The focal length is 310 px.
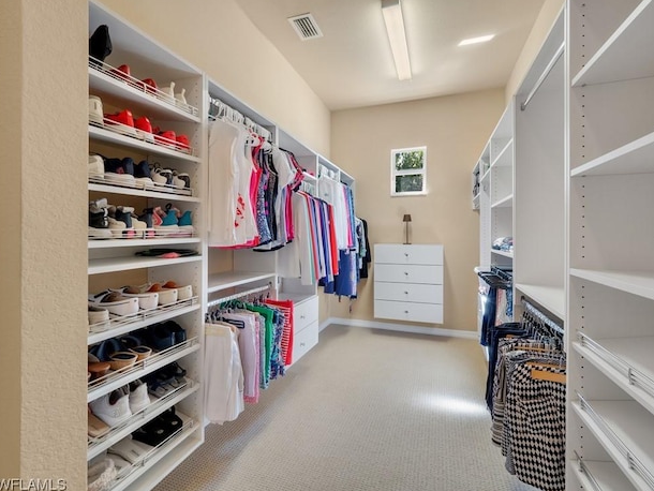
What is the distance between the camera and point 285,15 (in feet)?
8.59

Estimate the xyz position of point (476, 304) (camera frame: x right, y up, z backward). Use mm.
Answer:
(1913, -759, -4003)

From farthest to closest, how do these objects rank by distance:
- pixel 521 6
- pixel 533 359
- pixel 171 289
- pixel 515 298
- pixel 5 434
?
pixel 521 6, pixel 515 298, pixel 171 289, pixel 533 359, pixel 5 434

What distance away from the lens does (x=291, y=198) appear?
2254 mm

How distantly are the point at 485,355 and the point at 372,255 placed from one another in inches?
71.3

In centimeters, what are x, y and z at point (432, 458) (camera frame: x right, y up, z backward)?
(60, -121, -178)

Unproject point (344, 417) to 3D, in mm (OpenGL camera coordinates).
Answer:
(123, -1199, -2191)

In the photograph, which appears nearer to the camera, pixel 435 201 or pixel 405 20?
pixel 405 20

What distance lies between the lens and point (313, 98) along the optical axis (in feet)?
13.3

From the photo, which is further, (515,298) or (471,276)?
(471,276)

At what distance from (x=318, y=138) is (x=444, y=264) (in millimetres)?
2383

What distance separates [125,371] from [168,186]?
2.74 feet

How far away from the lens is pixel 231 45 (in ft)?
8.14

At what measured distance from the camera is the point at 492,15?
2587 millimetres

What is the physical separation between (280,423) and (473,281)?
9.85 feet

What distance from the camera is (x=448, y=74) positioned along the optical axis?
3.51 metres

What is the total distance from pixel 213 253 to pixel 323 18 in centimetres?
217

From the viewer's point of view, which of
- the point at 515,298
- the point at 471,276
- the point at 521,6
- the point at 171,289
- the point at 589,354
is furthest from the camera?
the point at 471,276

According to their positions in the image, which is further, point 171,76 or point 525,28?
point 525,28

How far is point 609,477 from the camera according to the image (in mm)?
1011

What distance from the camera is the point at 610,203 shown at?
1059 millimetres

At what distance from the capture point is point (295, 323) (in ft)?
7.97

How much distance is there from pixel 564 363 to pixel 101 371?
1.82m
